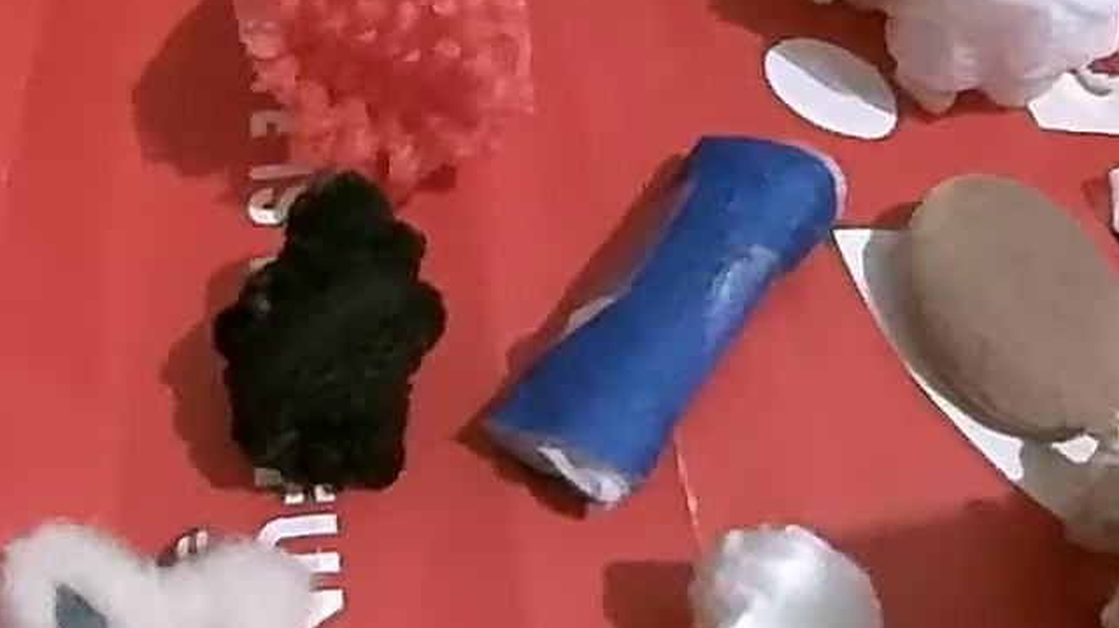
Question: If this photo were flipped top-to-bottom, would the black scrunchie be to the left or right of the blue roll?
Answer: Left.

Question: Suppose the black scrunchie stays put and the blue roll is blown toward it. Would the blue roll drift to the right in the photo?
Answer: No.

